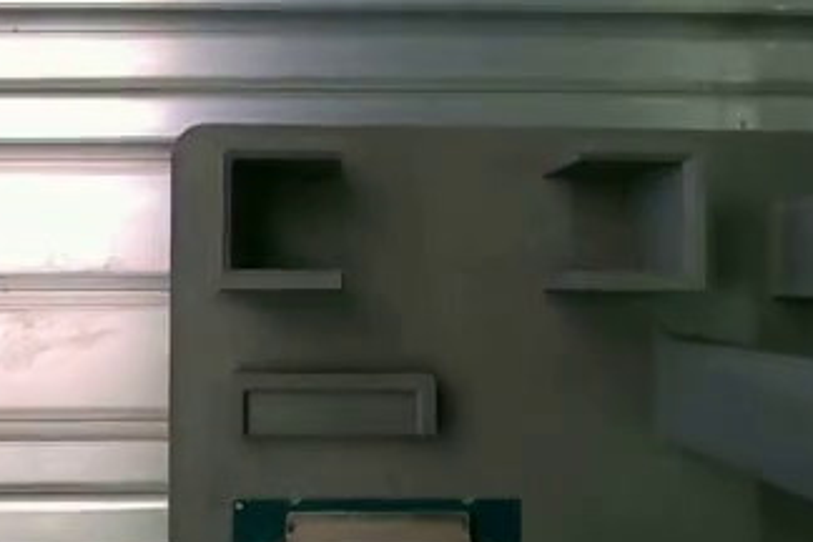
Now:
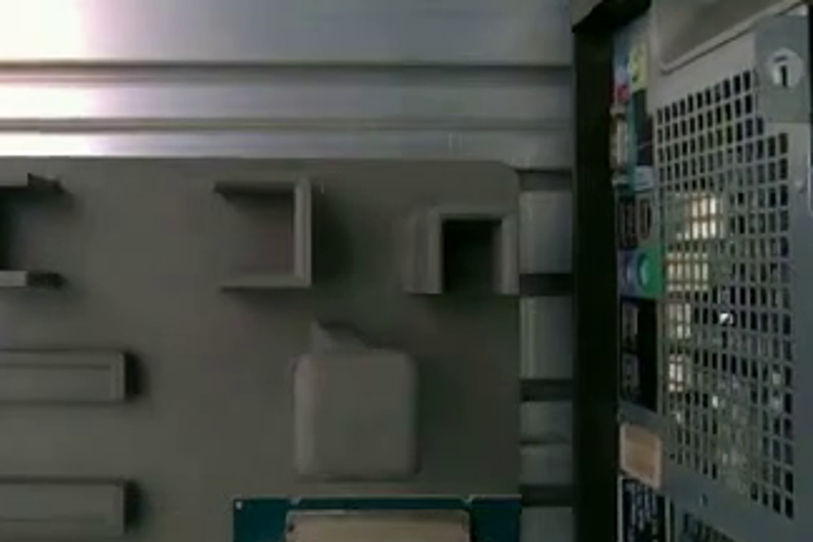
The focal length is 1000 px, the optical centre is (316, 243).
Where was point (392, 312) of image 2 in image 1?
[749, 320]
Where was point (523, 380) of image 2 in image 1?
out of view
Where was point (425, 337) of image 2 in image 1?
[789, 352]
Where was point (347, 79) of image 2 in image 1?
[683, 32]
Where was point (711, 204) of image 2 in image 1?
out of view
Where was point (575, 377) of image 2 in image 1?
out of view
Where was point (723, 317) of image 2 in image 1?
out of view
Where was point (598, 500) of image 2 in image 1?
out of view
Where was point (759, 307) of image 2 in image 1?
out of view
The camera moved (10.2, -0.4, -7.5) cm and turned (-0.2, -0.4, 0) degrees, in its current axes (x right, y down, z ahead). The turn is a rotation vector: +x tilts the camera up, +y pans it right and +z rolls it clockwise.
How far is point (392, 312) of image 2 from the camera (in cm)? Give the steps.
Same point in image 1: (749, 320)
Lens distortion: small
Corrected for the turn = (749, 320) rotated by (0.2, 0.4, 0) degrees = (757, 317)
Shift in x = 757 - 392 = 365 px
Pixels from centre = 757 - 316 = 441 px
Depth = (focal length * move right - pixels from centre * move ahead) / shift = (1000 * 10.2 - 441 * (-7.5)) / 365 = (10200 - (-3307.5)) / 365 = 13507.5 / 365 = 37.0 cm
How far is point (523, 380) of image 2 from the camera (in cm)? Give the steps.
Same point in image 1: out of view, so can't triangulate
Estimated depth: about 37.6 cm
